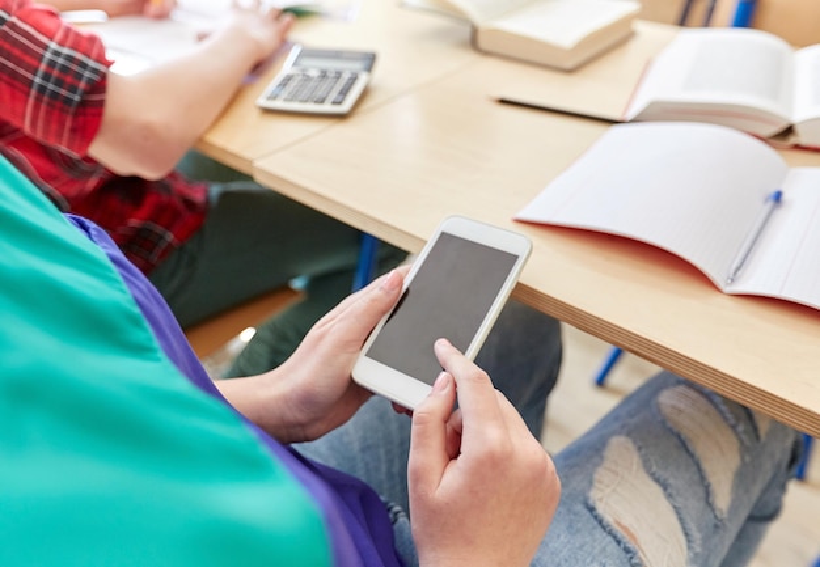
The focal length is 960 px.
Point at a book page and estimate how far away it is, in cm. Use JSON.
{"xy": [668, 190], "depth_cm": 79.5}
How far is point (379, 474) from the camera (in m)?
0.868
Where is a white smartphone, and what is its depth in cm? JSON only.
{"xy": [442, 307], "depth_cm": 76.3}
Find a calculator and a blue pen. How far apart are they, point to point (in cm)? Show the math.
Calculator: pixel (318, 81), depth ≈ 102.4 cm
Blue pen: pixel (753, 235), depth ≈ 77.8 cm
Offset in the image plane ≈ 41.5 cm
Depth offset = 102.4 − 77.8 = 24.6 cm
Distance = √(offset in the image plane² + depth offset²) = √(41.5² + 24.6²) = 48.2 cm
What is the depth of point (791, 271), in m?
0.735
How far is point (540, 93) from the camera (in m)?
1.030
